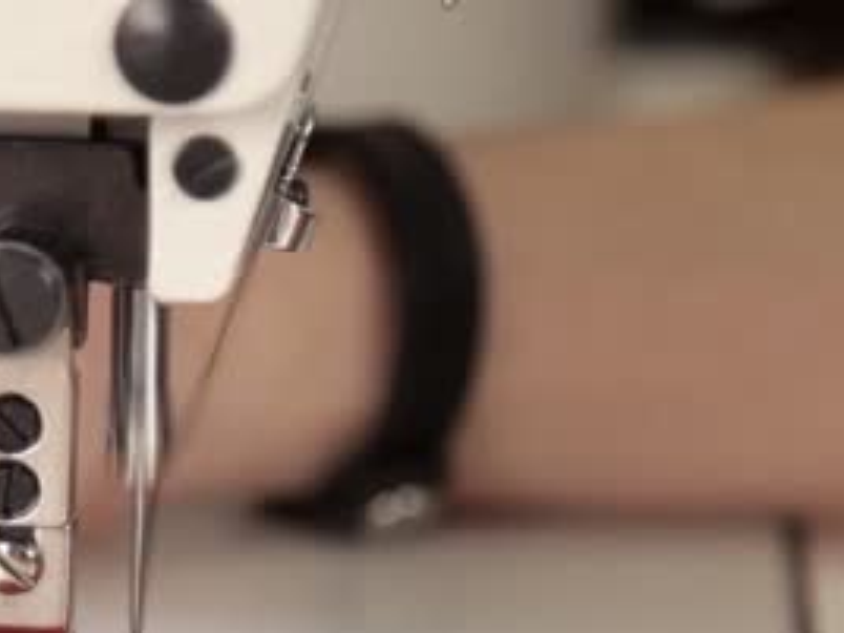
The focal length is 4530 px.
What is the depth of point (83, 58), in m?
0.489
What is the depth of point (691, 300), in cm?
69.4
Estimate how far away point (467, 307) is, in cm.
68.2
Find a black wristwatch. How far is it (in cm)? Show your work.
Pixel: (420, 335)
Opposite edges: (388, 533), (423, 136)
Span in pixels = √((423 - 388)² + (533 - 136)²) = 399 px
Actual span ≈ 6.0 cm
Depth = focal length · actual span / span in pixels = 4530 · 6.0 / 399 = 68.1 cm
